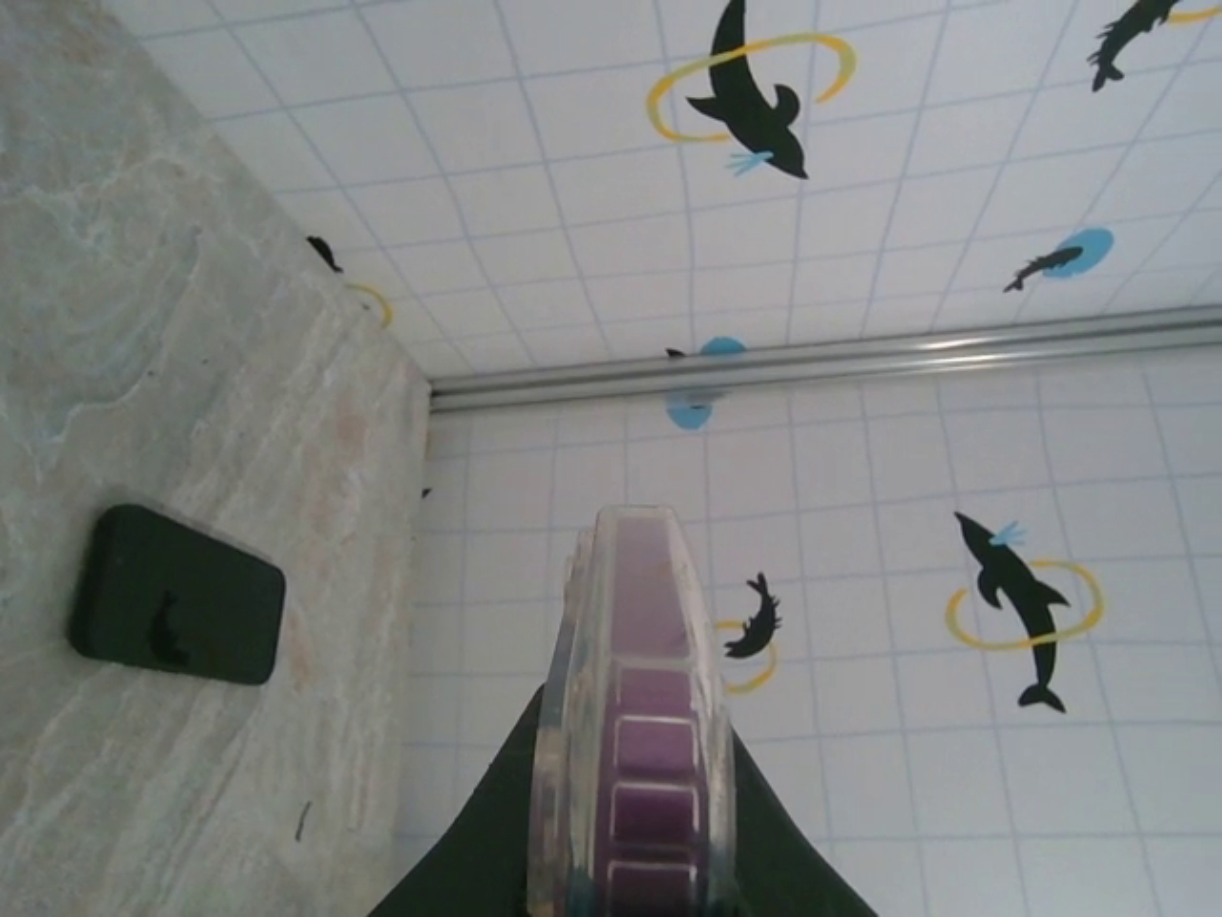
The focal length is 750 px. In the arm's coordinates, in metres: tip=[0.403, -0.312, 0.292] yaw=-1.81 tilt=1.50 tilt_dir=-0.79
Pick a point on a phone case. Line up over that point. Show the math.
Phone case: at (640, 725)
Going straight down, the gripper lands: left of the picture
Offset right in the picture ~ -0.027 m, ignoring height (the point only appears right of the landing spot because of the viewpoint)
Offset up in the picture ~ -0.007 m
Picture right, in the arm's axes = (cos(yaw), sin(yaw)) = (cos(-1.81), sin(-1.81)) = (-0.237, -0.972)
Picture up, in the arm's axes = (-sin(yaw), cos(yaw)) = (0.972, -0.237)
Move = offset right * picture right + offset up * picture up = -0.027 * (-0.237, -0.972) + (-0.007) * (0.972, -0.237) = (0.000, 0.028) m
Goal = tip + move = (0.403, -0.312) + (0.000, 0.028) = (0.403, -0.284) m
Distance to move = sqrt(0.000**2 + 0.028**2) = 0.028 m
Lined up before moving (within 0.02 m)? 0.028 >= 0.02, so no
